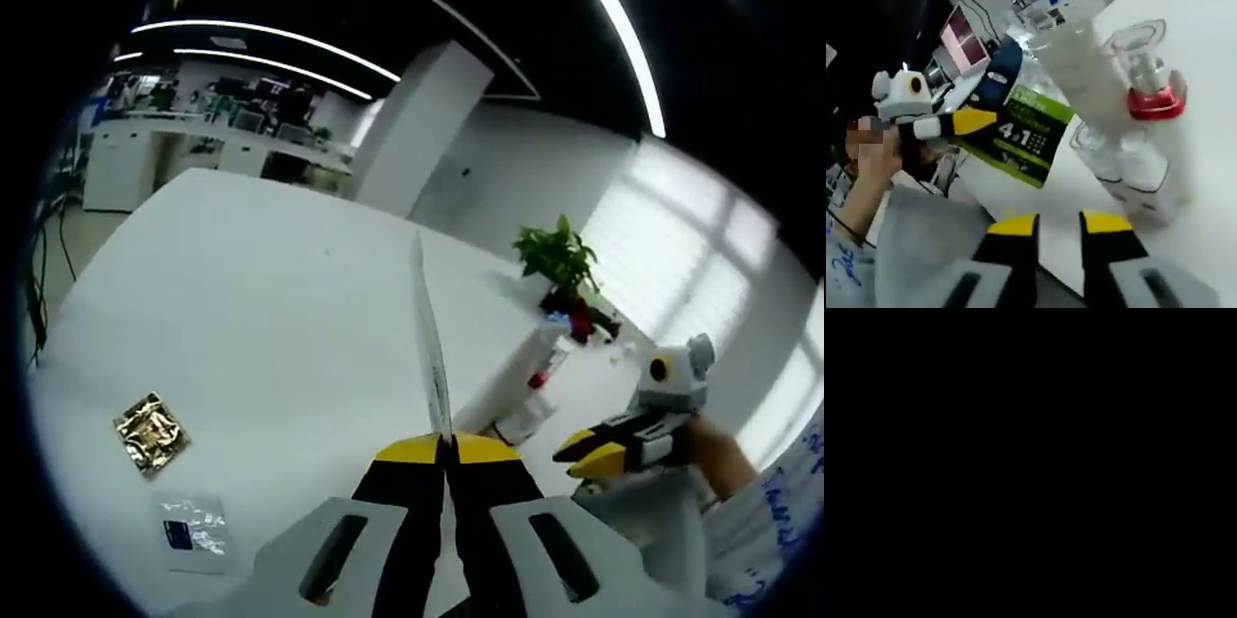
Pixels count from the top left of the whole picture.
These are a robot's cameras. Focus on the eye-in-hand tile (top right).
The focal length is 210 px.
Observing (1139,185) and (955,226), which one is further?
(955,226)

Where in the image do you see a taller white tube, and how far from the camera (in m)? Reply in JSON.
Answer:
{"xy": [1078, 69], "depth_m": 0.120}

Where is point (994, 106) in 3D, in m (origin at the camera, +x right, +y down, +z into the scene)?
(-0.041, -0.051, 0.219)

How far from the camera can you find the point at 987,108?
8.65 inches

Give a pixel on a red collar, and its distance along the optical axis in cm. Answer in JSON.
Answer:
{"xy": [1151, 98], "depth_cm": 9.8}

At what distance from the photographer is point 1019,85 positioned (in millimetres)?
214

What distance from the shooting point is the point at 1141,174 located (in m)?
0.114

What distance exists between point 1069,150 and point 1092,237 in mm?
251

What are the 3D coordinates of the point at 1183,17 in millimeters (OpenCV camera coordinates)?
(383, -342, 327)

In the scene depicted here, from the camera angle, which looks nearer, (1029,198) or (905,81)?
(905,81)

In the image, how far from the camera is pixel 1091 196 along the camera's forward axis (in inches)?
9.56

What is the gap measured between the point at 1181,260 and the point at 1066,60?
193 mm

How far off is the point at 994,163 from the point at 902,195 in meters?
0.205

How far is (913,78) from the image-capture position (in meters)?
0.235

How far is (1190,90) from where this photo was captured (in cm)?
21.8

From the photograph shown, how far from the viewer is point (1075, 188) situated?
26.8 centimetres

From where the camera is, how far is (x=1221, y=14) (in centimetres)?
23.1

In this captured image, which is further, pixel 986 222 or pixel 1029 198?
pixel 986 222

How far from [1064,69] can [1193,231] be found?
18.2 centimetres
